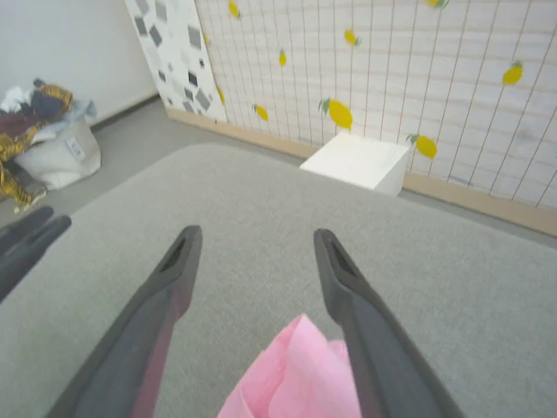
Find the depth of the surface at (499, 76). Answer in centimetres. Return JSON. Answer: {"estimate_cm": 62.0}
Give me the range from the camera to the surface at (456, 221). Answer in centimetres. Return JSON. Answer: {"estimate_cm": 34.1}
what depth is the surface at (486, 327) at
Answer in centimetres. Return JSON. Answer: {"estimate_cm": 24.2}
